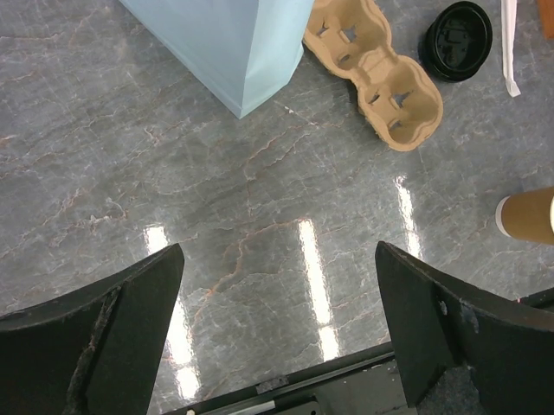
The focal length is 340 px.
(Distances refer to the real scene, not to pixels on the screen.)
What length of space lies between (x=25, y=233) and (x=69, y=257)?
49 millimetres

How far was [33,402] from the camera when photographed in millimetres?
65

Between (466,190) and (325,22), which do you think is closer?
(325,22)

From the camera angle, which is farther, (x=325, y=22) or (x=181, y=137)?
(x=325, y=22)

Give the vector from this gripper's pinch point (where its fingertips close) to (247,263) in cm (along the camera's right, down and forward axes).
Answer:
(-3.9, 4.6, 25.3)

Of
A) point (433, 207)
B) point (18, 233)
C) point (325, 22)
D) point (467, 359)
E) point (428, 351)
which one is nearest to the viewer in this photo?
point (467, 359)

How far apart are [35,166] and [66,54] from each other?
0.412ft

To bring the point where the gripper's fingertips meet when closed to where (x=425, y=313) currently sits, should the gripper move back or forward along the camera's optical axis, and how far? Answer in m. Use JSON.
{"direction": "back", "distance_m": 0.049}

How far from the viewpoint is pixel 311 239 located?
0.422 metres

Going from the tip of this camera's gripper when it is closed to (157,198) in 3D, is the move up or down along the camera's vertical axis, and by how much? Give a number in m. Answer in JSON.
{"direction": "up", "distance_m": 0.030}

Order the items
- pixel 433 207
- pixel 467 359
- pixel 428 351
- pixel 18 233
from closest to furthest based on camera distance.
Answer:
pixel 467 359
pixel 428 351
pixel 18 233
pixel 433 207

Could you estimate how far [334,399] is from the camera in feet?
1.384

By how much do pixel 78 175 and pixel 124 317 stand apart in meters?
0.326

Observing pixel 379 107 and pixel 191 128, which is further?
pixel 379 107

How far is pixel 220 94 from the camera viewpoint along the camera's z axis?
0.367 meters

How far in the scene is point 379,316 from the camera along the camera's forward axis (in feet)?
1.450

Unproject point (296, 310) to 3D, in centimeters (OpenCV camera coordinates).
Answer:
(1.8, 12.5, 41.5)

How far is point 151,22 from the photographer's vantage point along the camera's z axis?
345mm

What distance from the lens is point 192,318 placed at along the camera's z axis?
38.5 centimetres

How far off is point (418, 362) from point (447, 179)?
1.396 ft

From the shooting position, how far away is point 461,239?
0.476 metres

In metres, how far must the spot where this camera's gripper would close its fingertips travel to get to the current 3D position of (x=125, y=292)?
0.069

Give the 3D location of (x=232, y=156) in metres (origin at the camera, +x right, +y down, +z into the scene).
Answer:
(-0.059, -0.061, 0.402)

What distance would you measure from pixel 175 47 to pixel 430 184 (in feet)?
1.190

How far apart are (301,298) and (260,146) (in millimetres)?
192

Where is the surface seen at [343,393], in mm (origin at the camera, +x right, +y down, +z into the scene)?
(77, 234, 425)

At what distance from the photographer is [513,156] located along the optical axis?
0.504 meters
